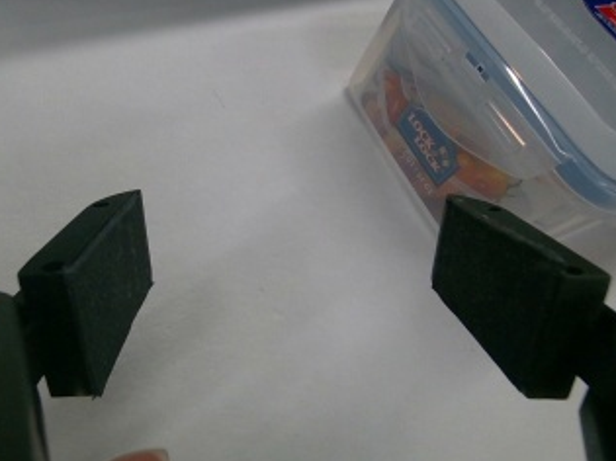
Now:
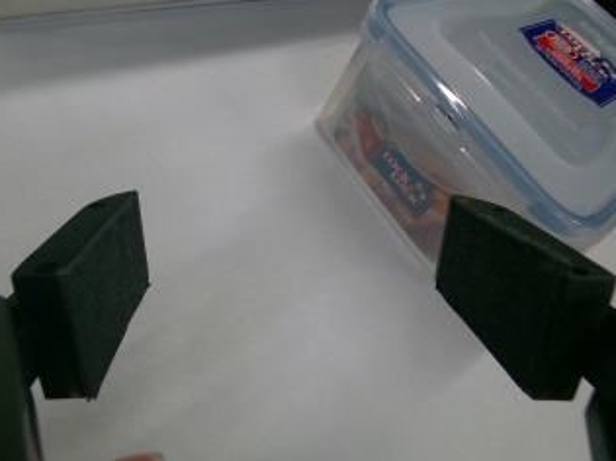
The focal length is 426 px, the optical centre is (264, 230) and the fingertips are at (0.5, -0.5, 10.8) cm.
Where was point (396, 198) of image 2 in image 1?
[417, 166]
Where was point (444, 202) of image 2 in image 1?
[469, 168]
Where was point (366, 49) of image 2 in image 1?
[402, 2]
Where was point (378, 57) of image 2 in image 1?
[409, 5]
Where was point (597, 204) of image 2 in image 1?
out of view
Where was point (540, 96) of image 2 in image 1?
[593, 61]
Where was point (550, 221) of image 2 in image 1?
[591, 191]
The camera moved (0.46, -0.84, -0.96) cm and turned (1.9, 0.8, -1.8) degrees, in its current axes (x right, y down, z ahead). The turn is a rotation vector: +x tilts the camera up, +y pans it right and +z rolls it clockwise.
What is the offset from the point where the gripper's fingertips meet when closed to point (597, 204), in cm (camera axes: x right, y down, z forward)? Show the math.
Match in image 1: out of view, so can't triangulate
Depth by eye ~ 14.8 cm
Right of the camera = (x - centre x) * depth / focal length = (597 - 264) * 14.8 / 426 = 11.6 cm
Down from the camera = (y - centre y) * depth / focal length = (204 - 230) * 14.8 / 426 = -0.9 cm
Offset = (right, down, depth) - fingertips = (11.6, -0.9, 14.8) - (0.5, -0.5, 10.8) = (11.1, -0.4, 4.0) cm
Between the fingers? no
